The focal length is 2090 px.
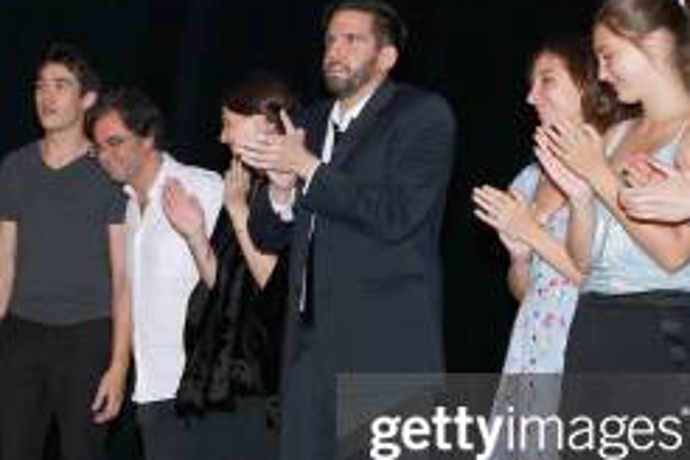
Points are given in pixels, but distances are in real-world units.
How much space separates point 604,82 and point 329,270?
2.63 feet

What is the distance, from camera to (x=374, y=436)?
15.4ft

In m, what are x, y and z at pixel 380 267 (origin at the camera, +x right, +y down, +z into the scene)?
(0.08, 0.08, 4.69)

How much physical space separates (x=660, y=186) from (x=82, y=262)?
8.66ft

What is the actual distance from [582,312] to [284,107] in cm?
123

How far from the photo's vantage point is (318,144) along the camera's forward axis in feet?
15.8

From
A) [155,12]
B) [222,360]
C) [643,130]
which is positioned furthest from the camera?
[155,12]

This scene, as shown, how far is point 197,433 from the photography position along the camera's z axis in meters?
5.44

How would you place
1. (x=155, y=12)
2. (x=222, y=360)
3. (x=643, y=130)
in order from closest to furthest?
(x=643, y=130) → (x=222, y=360) → (x=155, y=12)

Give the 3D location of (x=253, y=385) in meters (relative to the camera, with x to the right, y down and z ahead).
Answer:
(-0.23, 0.39, 5.18)

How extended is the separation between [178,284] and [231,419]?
1.66 ft

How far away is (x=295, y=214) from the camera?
480 centimetres

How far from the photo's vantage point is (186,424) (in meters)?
5.63

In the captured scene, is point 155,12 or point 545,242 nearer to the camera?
point 545,242

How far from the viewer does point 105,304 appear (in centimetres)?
599

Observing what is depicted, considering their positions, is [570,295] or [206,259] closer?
[570,295]

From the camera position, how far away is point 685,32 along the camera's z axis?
13.5ft

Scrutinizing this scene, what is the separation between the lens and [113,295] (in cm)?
599

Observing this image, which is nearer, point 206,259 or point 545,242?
point 545,242

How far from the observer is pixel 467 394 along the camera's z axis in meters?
5.48

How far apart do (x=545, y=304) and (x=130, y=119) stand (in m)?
1.58

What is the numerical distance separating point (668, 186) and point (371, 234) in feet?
3.44

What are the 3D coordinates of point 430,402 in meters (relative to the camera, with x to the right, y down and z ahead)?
(0.19, 0.39, 4.72)
